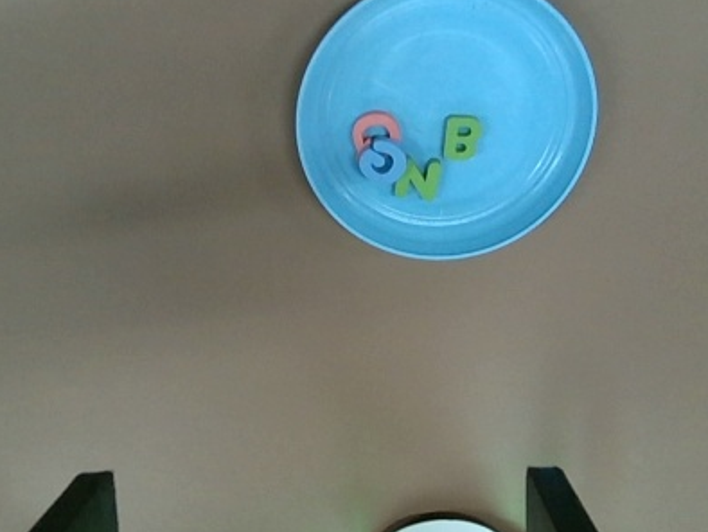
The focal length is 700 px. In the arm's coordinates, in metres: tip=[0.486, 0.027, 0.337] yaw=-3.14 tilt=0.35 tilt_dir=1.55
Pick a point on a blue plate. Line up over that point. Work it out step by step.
Blue plate: at (457, 45)
Where the gripper would land: (347, 92)
Gap right in the picture ≈ 0.071 m
Gap up in the picture ≈ 0.031 m
Picture right, in the arm's axes = (cos(yaw), sin(yaw)) = (cos(-3.14), sin(-3.14)) = (-1.000, -0.002)
Picture up, in the arm's axes = (-sin(yaw), cos(yaw)) = (0.002, -1.000)
Move = gap right × picture right + gap up × picture up = 0.071 × (-1.000, -0.002) + 0.031 × (0.002, -1.000) = (-0.071, -0.031) m
New position = tip + move = (0.486, 0.027) + (-0.071, -0.031) = (0.415, -0.004) m
Distance to move = √((-0.071)² + (-0.031)²) = 0.077 m
Already lined up (within 0.02 m)? 0.077 ≥ 0.02, so no
